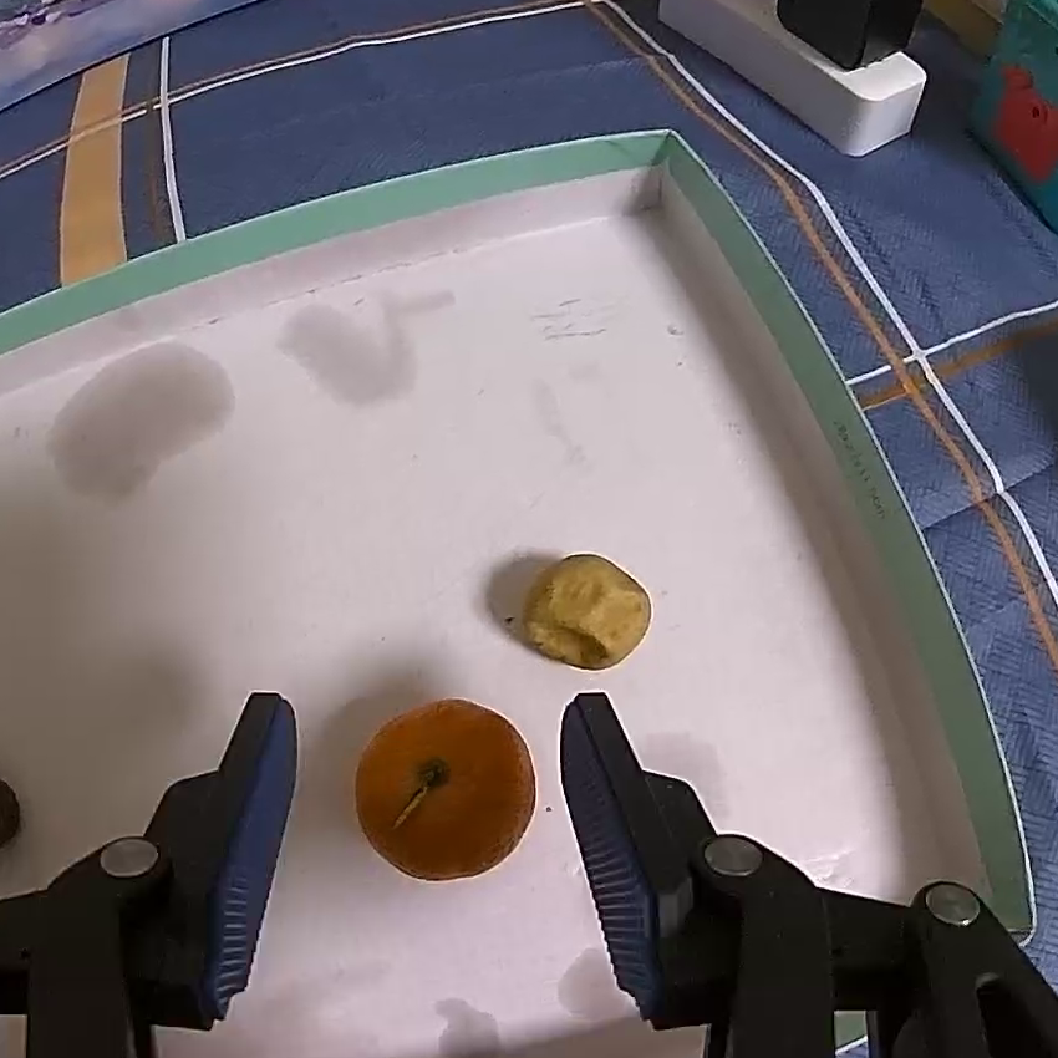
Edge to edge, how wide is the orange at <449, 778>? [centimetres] 3 cm
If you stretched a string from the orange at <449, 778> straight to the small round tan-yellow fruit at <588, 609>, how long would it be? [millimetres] 43 mm
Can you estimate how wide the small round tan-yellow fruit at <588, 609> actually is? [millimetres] 25 mm
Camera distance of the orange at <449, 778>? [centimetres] 13 cm
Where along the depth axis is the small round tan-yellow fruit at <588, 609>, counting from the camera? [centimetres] 15 cm
